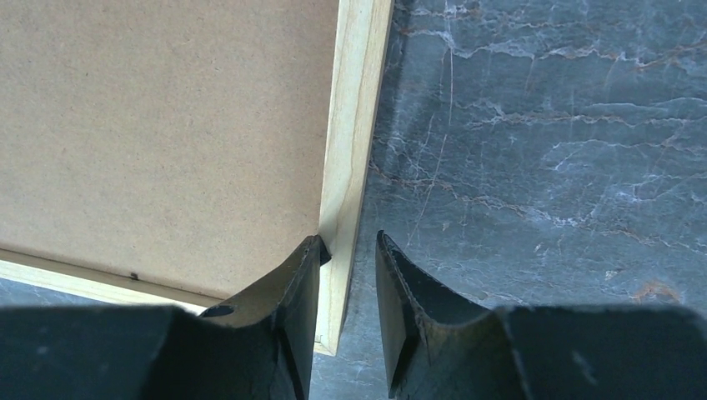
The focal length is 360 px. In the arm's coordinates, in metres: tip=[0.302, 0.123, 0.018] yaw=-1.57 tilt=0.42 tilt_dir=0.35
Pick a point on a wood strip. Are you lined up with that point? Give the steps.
Wood strip: at (352, 56)
Going straight down, the gripper lands at: (349, 237)
Offset right in the image ≈ 0.000 m
Offset up in the image ≈ 0.071 m
Image right, in the arm's axes = (cos(yaw), sin(yaw)) = (cos(-1.57), sin(-1.57)) = (0.001, -1.000)
Image up, in the arm's axes = (-sin(yaw), cos(yaw)) = (1.000, 0.001)
Move = offset right · image right + offset up · image up = 0.000 · (0.001, -1.000) + 0.071 · (1.000, 0.001) = (0.071, 0.000) m
Goal = tip + move = (0.302, 0.123) + (0.071, 0.000) = (0.373, 0.123) m
Distance to move = √(0.071² + 0.000²) = 0.071 m
Lined up (within 0.02 m)? 0.071 ≥ 0.02, so no
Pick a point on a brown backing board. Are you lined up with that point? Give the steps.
Brown backing board: at (165, 93)
Going straight down, the gripper lands at: (349, 237)
Offset right in the image ≈ -0.075 m
Offset up in the image ≈ 0.056 m
Image right, in the arm's axes = (cos(yaw), sin(yaw)) = (cos(-1.57), sin(-1.57)) = (0.001, -1.000)
Image up, in the arm's axes = (-sin(yaw), cos(yaw)) = (1.000, 0.001)
Move = offset right · image right + offset up · image up = -0.075 · (0.001, -1.000) + 0.056 · (1.000, 0.001) = (0.056, 0.075) m
Goal = tip + move = (0.302, 0.123) + (0.056, 0.075) = (0.358, 0.198) m
Distance to move = √(0.056² + 0.075²) = 0.094 m
Lined up (within 0.02 m)? 0.094 ≥ 0.02, so no
